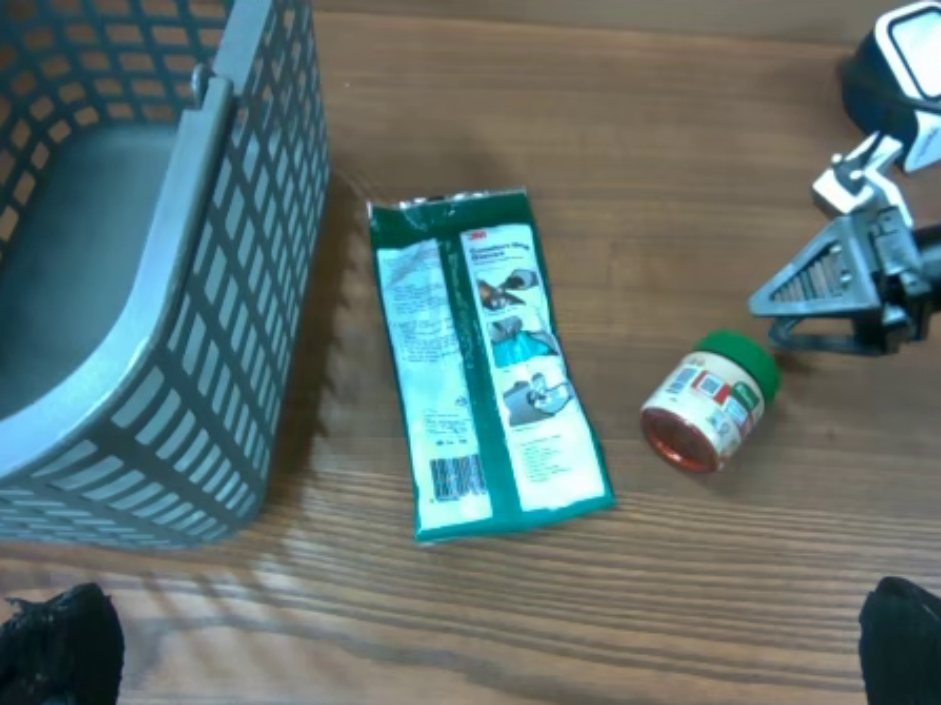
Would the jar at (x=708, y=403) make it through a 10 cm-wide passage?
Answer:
Yes
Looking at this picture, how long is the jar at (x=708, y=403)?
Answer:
10.1 cm
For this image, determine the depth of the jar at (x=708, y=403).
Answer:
44.4 cm
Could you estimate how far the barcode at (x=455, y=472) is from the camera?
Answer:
47.2 cm
